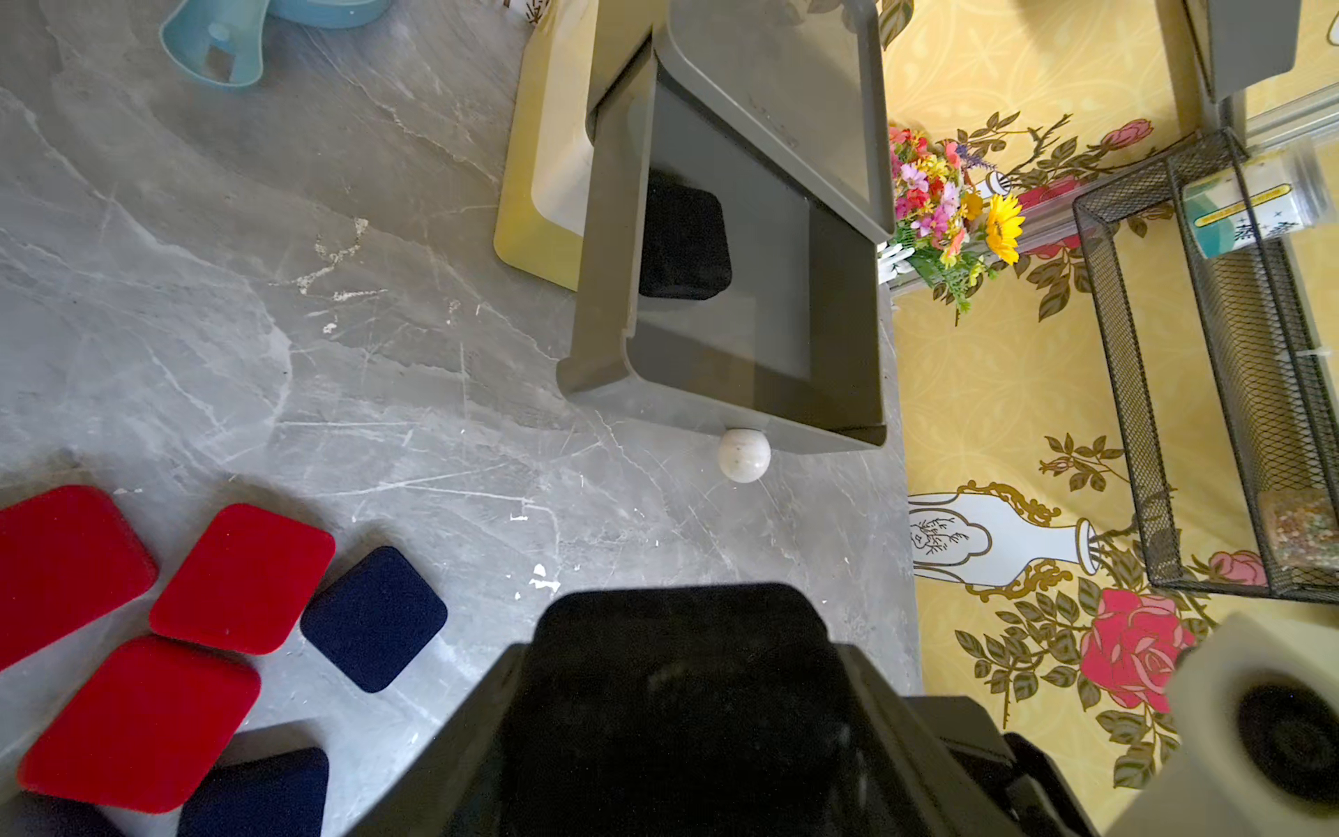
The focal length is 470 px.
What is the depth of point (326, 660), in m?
0.26
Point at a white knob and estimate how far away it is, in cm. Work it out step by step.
Location: (746, 451)
Opposite edges: (718, 456), (770, 456)
Apparent size = 770 - 718 = 52 px
Real size ≈ 2.7 cm
Depth = focal length * real size / apparent size = 470 * 2.7 / 52 = 24.4 cm
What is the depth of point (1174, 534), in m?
0.54
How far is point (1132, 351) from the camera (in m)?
0.57
